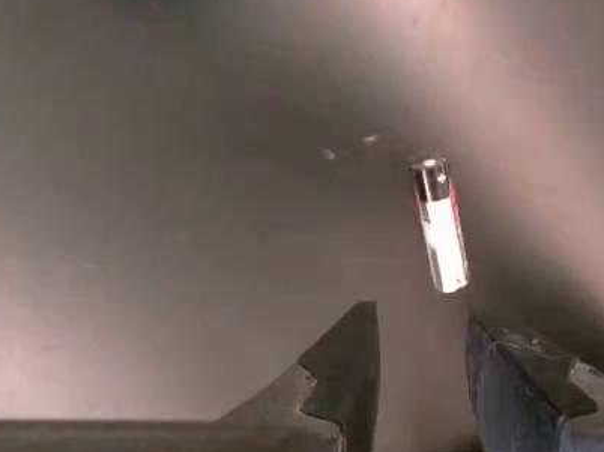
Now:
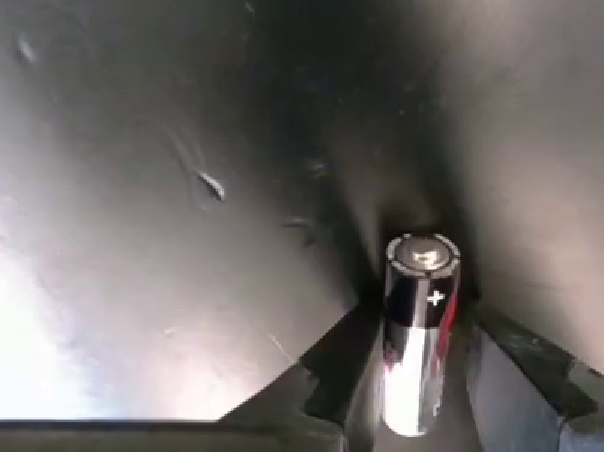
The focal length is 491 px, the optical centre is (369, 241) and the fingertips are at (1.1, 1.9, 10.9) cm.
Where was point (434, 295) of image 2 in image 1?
[441, 176]
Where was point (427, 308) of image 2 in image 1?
[437, 185]
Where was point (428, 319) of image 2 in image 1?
[440, 192]
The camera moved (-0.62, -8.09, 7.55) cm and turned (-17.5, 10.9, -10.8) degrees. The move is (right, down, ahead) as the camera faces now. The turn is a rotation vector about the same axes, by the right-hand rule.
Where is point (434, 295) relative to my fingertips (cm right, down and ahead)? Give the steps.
Same point in image 1: (441, 176)
Lens distortion: small
Corrected for the turn = (441, 176) rotated by (17.5, -10.9, 10.8) degrees = (376, 21)
Disparity in y = 21 - 295 = -274 px
Pixels from centre = 21 - 241 = -220 px
Depth = (focal length * move down - pixels from centre * move ahead) / disparity = (491 * (-8.09) - (-220) * 7.55) / (-274) = (-3972.19 - (-1661)) / (-274) = -2311.19 / (-274) = 8.4 cm
Right of the camera = (x - centre x) * depth / focal length = (434 - 369) * 8.4 / 491 = 1.1 cm
Down from the camera = (y - centre y) * depth / focal length = (295 - 241) * 8.4 / 491 = 0.9 cm
From the fingertips = (right, down, depth) - fingertips = (1.1, 0.9, 8.4) - (1.1, 1.9, 10.9) = (0.0, -1.0, -2.5) cm
Would the fingertips close on that exact spot? maybe
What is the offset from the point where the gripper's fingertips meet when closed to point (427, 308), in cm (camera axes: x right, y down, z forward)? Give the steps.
Same point in image 1: (437, 185)
Lens distortion: small
Corrected for the turn = (437, 185) rotated by (17.5, -10.9, 10.8) degrees = (370, 31)
Disparity in y = 31 - 308 = -277 px
Pixels from centre = 31 - 241 = -210 px
Depth = (focal length * move down - pixels from centre * move ahead) / disparity = (491 * (-8.09) - (-210) * 7.55) / (-277) = (-3972.19 - (-1585.5)) / (-277) = -2386.69 / (-277) = 8.6 cm
Right of the camera = (x - centre x) * depth / focal length = (427 - 369) * 8.6 / 491 = 1.0 cm
Down from the camera = (y - centre y) * depth / focal length = (308 - 241) * 8.6 / 491 = 1.2 cm
From the fingertips = (right, down, depth) - fingertips = (1.0, 1.2, 8.6) - (1.1, 1.9, 10.9) = (-0.1, -0.7, -2.3) cm
Would the fingertips close on that exact spot? maybe
